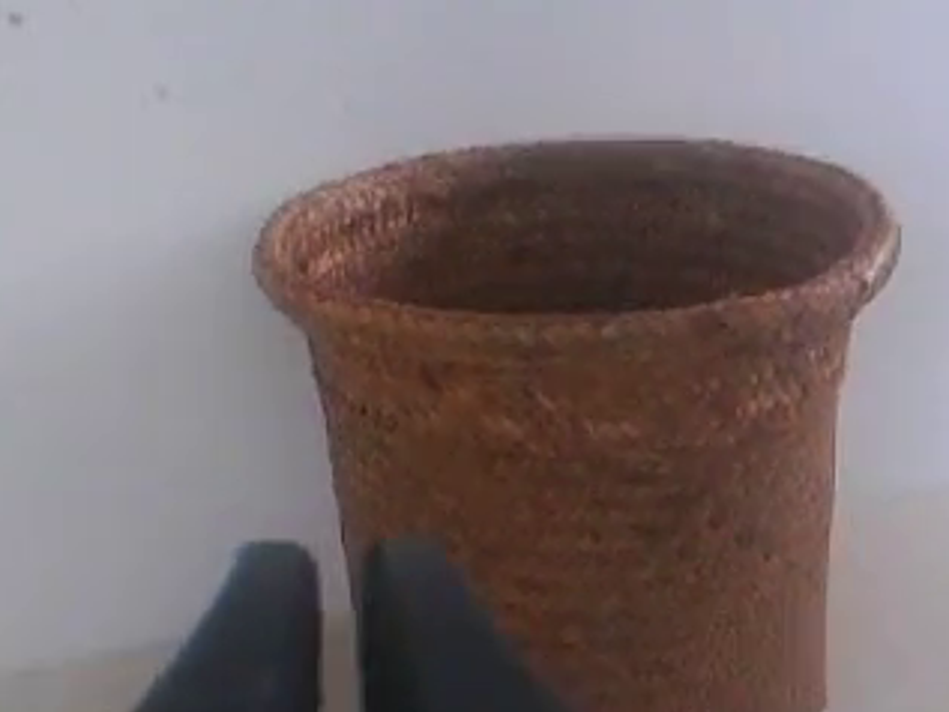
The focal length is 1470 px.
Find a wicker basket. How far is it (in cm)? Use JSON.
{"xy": [579, 342], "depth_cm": 49.4}
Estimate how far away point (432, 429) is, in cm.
54.4
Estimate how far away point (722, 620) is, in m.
0.570
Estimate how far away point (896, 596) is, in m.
0.748
